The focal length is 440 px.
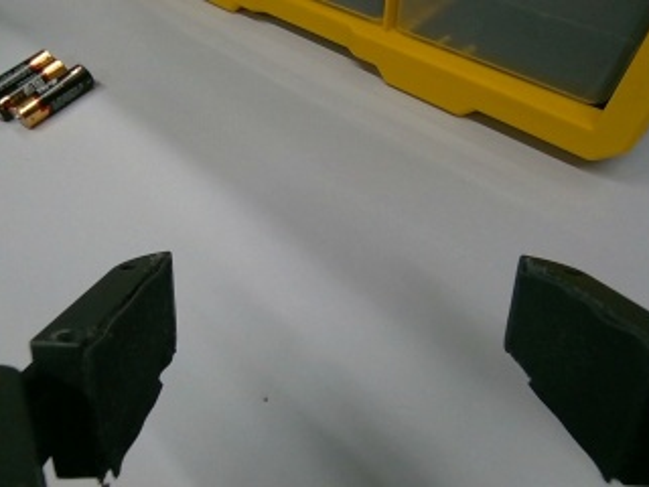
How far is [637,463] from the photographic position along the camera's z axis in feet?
0.230

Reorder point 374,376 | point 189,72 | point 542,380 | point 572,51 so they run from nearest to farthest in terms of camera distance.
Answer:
point 542,380
point 374,376
point 572,51
point 189,72

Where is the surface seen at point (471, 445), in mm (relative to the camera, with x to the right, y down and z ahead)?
(46, 63, 141)

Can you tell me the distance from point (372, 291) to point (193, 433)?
82mm

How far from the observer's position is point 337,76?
265 millimetres

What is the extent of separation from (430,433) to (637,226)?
12.9 centimetres

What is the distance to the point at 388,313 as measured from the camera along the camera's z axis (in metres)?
0.169

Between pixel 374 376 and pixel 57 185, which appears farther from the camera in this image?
pixel 57 185

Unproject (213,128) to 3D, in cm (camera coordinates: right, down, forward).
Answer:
(-6.1, -6.3, 23.9)

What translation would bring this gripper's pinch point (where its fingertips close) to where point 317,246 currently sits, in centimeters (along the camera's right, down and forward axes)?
(-0.5, -0.5, 7.6)

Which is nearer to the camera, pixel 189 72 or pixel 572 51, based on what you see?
pixel 572 51

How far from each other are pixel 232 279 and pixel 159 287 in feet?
0.315

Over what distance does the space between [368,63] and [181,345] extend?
20.1cm

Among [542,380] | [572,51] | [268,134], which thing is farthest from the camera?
[268,134]

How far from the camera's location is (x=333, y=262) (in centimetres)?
18.4

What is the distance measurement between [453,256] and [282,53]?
18.0 cm

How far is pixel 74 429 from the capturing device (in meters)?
0.063

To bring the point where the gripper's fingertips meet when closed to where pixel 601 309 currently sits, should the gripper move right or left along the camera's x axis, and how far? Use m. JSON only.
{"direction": "right", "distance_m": 0.044}

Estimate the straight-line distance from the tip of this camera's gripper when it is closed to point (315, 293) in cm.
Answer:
6.4

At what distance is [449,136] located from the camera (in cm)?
23.0

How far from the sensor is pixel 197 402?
0.149 metres

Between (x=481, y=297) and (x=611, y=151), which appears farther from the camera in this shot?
(x=611, y=151)

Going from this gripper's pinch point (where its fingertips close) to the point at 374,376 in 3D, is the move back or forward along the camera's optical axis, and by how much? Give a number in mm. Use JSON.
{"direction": "forward", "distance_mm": 42}

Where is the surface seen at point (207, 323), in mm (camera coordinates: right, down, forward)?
(-45, 31, 167)

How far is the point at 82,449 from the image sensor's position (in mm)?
64

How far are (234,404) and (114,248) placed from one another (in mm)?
92

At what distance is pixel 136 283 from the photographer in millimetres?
78
